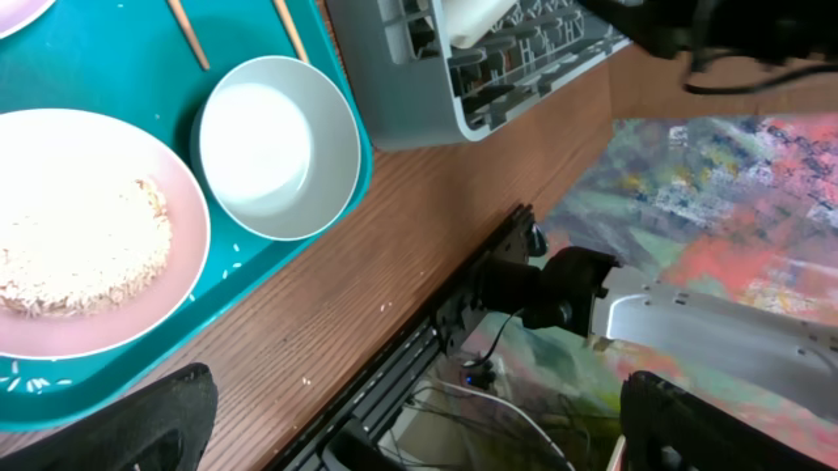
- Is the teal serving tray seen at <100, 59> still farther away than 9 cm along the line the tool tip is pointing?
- Yes.
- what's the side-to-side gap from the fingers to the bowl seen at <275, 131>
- 10.9 cm left.
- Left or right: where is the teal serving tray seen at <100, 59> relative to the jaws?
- Left.
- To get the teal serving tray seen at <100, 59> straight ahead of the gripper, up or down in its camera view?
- Up.
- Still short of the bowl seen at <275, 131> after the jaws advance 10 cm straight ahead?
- Yes.
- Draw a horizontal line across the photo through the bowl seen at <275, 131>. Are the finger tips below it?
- Yes.
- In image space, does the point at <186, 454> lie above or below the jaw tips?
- Below.
